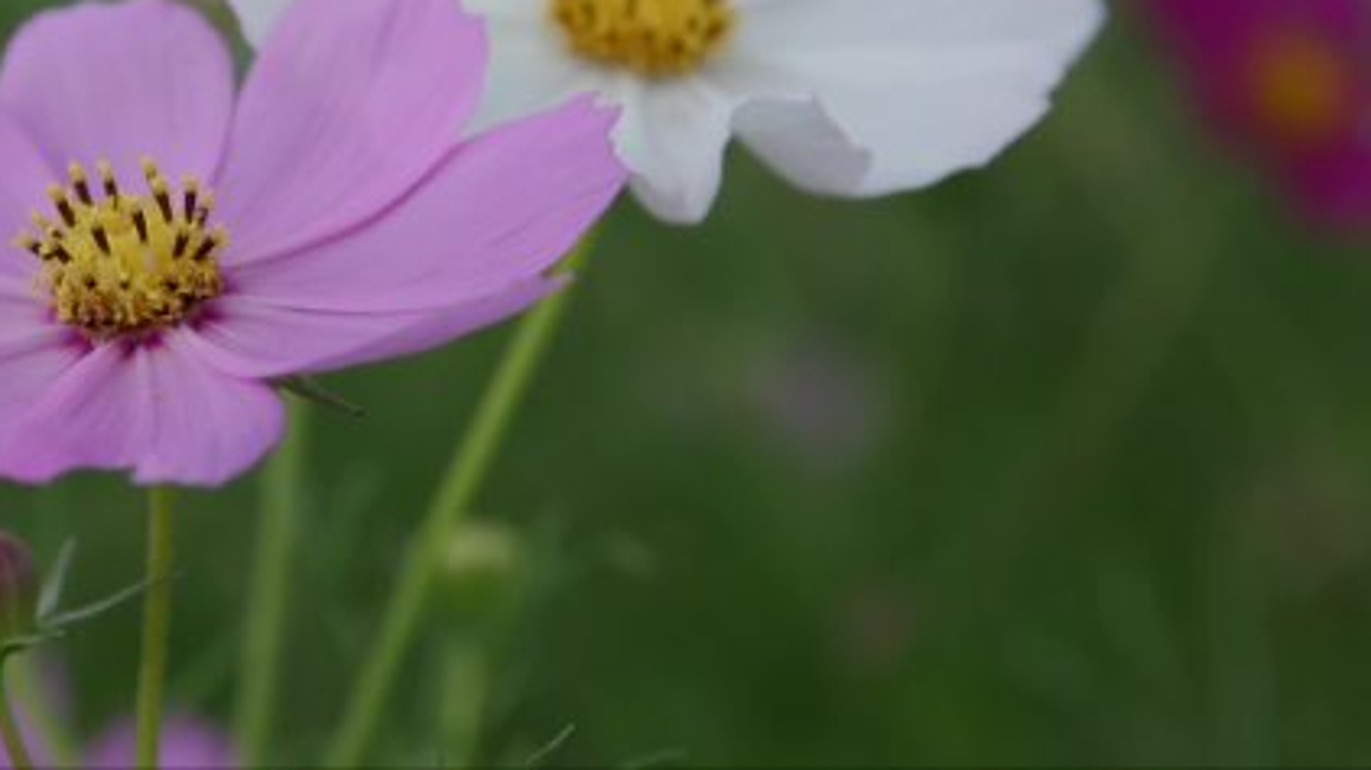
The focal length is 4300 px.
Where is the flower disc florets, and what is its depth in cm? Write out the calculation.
Pixel: (128, 251)
Edges: (27, 251), (219, 251)
Size in pixels = 219 - 27 = 192 px
Actual size ~ 1.3 cm
Distance from the camera = focal length * actual size / size in pixels = 4300 * 1.3 / 192 = 29.1 cm
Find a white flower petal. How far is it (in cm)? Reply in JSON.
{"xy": [924, 43], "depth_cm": 32.4}
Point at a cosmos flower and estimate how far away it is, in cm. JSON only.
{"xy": [95, 245], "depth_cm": 29.6}
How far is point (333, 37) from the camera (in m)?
0.295
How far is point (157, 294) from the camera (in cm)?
29.4
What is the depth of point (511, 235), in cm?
27.4
